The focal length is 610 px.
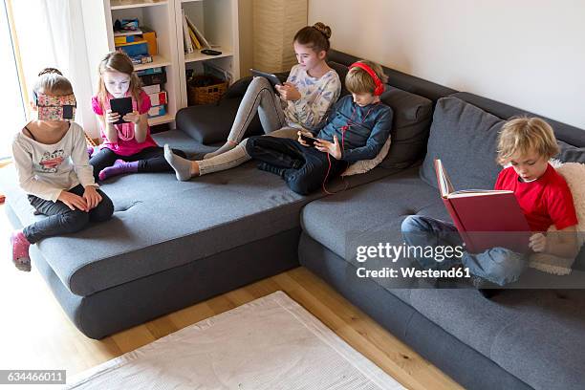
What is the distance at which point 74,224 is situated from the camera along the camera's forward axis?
7.88ft

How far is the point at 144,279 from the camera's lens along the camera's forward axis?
7.86 feet

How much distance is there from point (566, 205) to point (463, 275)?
0.43 meters

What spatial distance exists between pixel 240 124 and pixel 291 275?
0.83 metres

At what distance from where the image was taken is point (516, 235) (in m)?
2.14

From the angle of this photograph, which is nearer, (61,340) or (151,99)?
(61,340)

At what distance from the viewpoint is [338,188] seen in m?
2.82

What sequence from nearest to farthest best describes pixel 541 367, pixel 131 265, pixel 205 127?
pixel 541 367 → pixel 131 265 → pixel 205 127

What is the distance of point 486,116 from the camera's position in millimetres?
2650

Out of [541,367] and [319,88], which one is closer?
[541,367]

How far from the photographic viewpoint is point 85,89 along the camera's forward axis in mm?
3670

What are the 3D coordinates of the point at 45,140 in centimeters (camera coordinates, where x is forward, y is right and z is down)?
(246, -100, -22)

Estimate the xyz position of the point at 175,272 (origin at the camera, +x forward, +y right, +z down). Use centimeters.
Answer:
(247, -48, 32)

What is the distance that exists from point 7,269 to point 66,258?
734 millimetres

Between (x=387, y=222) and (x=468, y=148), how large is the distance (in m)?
0.49

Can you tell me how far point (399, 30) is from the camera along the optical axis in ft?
10.9

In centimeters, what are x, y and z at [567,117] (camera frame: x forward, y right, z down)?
(267, 121, -34)

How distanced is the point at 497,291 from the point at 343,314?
70 cm

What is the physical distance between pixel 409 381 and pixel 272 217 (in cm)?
88

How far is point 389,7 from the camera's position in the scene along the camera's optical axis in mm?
3334

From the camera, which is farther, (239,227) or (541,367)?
(239,227)

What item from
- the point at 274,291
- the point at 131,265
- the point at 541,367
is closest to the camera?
the point at 541,367

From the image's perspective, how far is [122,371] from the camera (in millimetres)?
2260
